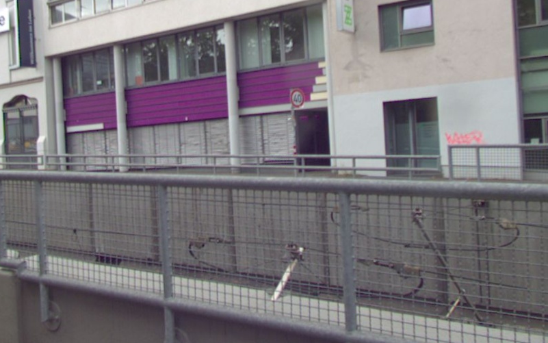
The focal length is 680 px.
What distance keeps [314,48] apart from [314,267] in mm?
15631

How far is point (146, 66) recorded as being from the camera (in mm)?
37296

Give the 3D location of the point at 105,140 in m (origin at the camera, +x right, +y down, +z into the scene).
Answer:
(-8.20, -1.44, 32.31)

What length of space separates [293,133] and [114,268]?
41.9 feet

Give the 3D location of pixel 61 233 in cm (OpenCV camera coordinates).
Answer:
(-503, 145, 1572)

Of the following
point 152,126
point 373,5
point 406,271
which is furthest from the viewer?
point 152,126

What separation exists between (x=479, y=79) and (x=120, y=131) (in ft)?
52.0

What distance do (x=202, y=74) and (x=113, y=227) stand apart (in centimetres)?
1720

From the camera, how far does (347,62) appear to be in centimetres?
2446

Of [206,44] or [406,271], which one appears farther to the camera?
[206,44]

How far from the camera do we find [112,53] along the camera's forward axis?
3312 centimetres

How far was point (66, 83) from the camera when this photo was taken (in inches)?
1325

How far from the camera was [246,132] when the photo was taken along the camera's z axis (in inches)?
1097

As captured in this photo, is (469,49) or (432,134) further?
(432,134)

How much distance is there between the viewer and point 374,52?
23973 mm

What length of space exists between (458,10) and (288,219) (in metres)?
12.9

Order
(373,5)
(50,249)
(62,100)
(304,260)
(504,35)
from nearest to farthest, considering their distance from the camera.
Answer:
1. (304,260)
2. (50,249)
3. (504,35)
4. (373,5)
5. (62,100)

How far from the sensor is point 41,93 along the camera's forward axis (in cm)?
3325

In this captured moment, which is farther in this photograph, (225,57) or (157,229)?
(225,57)

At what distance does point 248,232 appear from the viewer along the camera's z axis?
12.9 m

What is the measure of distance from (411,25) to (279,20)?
5.50 metres

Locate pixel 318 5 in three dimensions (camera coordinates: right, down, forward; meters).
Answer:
(1.62, -6.10, 26.19)

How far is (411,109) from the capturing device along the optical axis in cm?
2867
